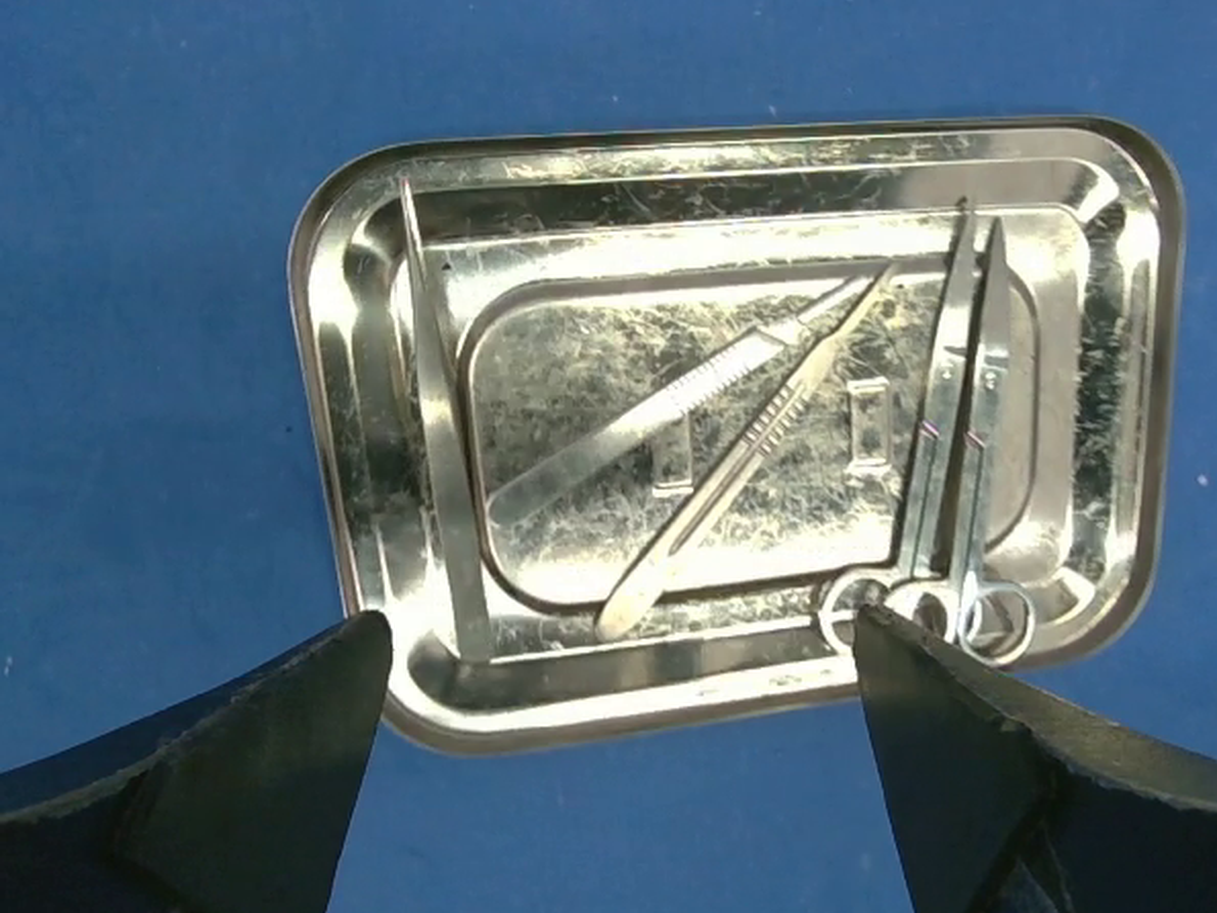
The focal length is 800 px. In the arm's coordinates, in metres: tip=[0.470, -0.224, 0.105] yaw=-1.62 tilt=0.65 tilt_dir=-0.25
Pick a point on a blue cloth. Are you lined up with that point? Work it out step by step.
Blue cloth: pixel (174, 123)
Going straight down, the gripper lands at: (592, 515)
Offset right in the image ≈ -0.098 m
Offset up in the image ≈ 0.100 m
Image right, in the arm's axes = (cos(yaw), sin(yaw)) = (cos(-1.62), sin(-1.62)) = (-0.049, -0.999)
Image up, in the arm's axes = (-sin(yaw), cos(yaw)) = (0.999, -0.049)
Move = offset right × image right + offset up × image up = -0.098 × (-0.049, -0.999) + 0.100 × (0.999, -0.049) = (0.105, 0.093) m
Target = tip + move = (0.470, -0.224) + (0.105, 0.093) = (0.575, -0.131) m
Distance to move = √(0.105² + 0.093²) = 0.140 m
Lined up (within 0.02 m)? 0.140 ≥ 0.02, so no
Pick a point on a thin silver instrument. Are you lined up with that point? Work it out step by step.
Thin silver instrument: pixel (569, 465)
Going straight down, the gripper lands at: (592, 515)
Offset right in the image ≈ -0.007 m
Offset up in the image ≈ 0.015 m
Image right, in the arm's axes = (cos(yaw), sin(yaw)) = (cos(-1.62), sin(-1.62)) = (-0.049, -0.999)
Image up, in the arm's axes = (-sin(yaw), cos(yaw)) = (0.999, -0.049)
Move = offset right × image right + offset up × image up = -0.007 × (-0.049, -0.999) + 0.015 × (0.999, -0.049) = (0.015, 0.006) m
Target = tip + move = (0.470, -0.224) + (0.015, 0.006) = (0.485, -0.218) m
Distance to move = √(0.015² + 0.006²) = 0.016 m
Lined up (within 0.02 m)? 0.016 < 0.02, so yes
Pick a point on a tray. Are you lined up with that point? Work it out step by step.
Tray: pixel (598, 265)
Going straight down, the gripper lands at: (592, 515)
Offset right in the image ≈ 0.003 m
Offset up in the image ≈ 0.069 m
Image right, in the arm's axes = (cos(yaw), sin(yaw)) = (cos(-1.62), sin(-1.62)) = (-0.049, -0.999)
Image up, in the arm's axes = (-sin(yaw), cos(yaw)) = (0.999, -0.049)
Move = offset right × image right + offset up × image up = 0.003 × (-0.049, -0.999) + 0.069 × (0.999, -0.049) = (0.069, -0.006) m
Target = tip + move = (0.470, -0.224) + (0.069, -0.006) = (0.539, -0.230) m
Distance to move = √(0.069² + (-0.006)²) = 0.069 m
Lined up (within 0.02 m)? 0.069 ≥ 0.02, so no
